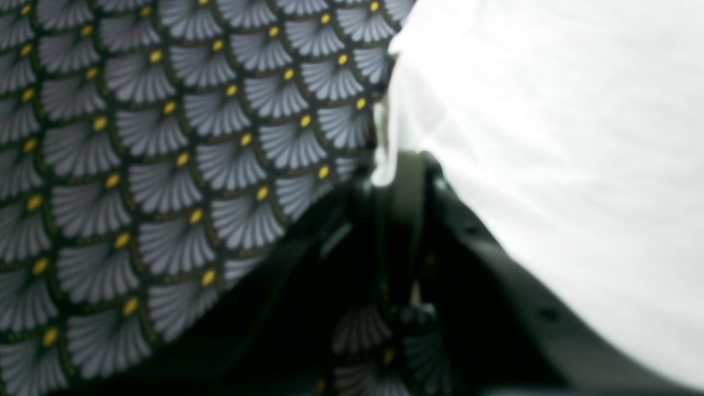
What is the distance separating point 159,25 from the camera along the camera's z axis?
19.3 cm

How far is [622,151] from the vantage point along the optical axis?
165 millimetres

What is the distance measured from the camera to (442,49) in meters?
0.18

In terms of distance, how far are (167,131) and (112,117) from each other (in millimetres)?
25

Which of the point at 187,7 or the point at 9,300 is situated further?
the point at 187,7

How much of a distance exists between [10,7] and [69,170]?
0.339 ft

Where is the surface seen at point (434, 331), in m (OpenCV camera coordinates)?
(0.033, 0.053, 0.142)

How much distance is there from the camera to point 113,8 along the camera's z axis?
196 mm

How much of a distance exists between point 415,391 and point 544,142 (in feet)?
0.40

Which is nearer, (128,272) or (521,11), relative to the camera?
(128,272)

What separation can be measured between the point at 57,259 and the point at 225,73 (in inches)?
4.11

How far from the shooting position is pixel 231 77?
7.24 inches

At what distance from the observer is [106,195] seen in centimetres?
16.2

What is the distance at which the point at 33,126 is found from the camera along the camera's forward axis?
0.17 meters

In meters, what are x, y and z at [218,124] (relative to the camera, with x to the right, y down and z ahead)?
(-0.061, -0.034, 0.175)

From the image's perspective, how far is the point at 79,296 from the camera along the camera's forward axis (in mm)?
148

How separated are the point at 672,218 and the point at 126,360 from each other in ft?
0.77

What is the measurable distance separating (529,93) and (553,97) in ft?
0.04

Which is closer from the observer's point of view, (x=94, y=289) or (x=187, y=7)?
(x=94, y=289)

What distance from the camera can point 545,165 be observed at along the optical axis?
15.8 centimetres

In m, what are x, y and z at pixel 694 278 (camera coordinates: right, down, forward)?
(0.151, 0.036, 0.145)
